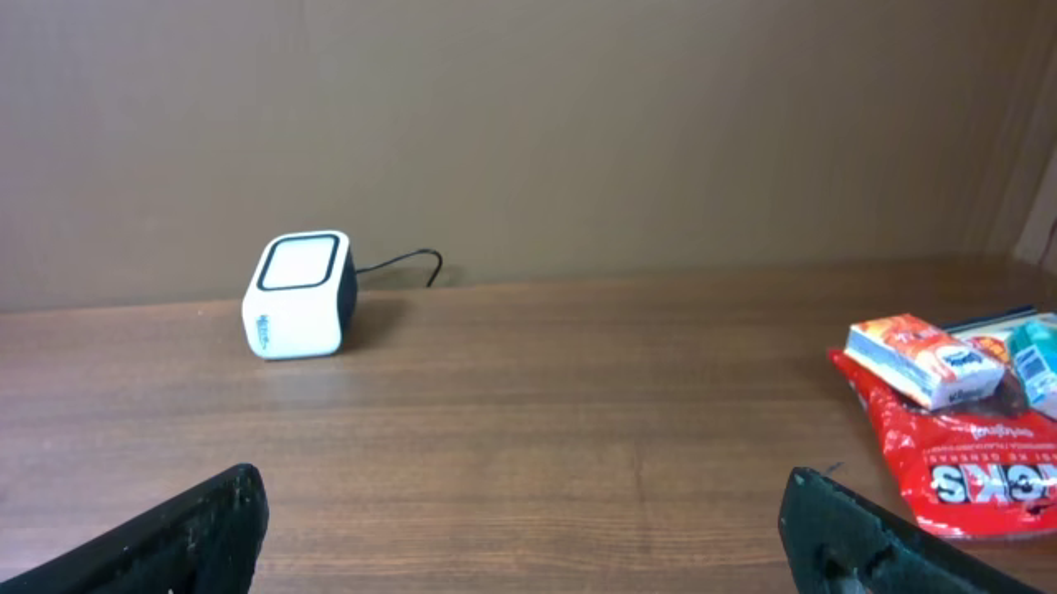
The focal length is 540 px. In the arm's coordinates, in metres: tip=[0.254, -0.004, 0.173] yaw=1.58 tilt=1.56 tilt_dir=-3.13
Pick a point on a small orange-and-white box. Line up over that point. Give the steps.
Small orange-and-white box: at (925, 358)
Spot straight below the gripper: below the image
Gap right in the image ≈ 0.254 m
Gap up in the image ≈ 0.226 m
Image right, in the arm's axes = (cos(yaw), sin(yaw)) = (cos(1.58), sin(1.58)) = (-0.009, 1.000)
Image up, in the arm's axes = (-sin(yaw), cos(yaw)) = (-1.000, -0.009)
Move = gap right * image right + gap up * image up = 0.254 * (-0.009, 1.000) + 0.226 * (-1.000, -0.009) = (-0.228, 0.252) m
Goal = tip + move = (0.254, -0.004) + (-0.228, 0.252) = (0.026, 0.248) m
Distance to move = sqrt((-0.228)^2 + 0.252^2) = 0.340 m
Lined up before moving (within 0.02 m)? 0.340 >= 0.02, so no
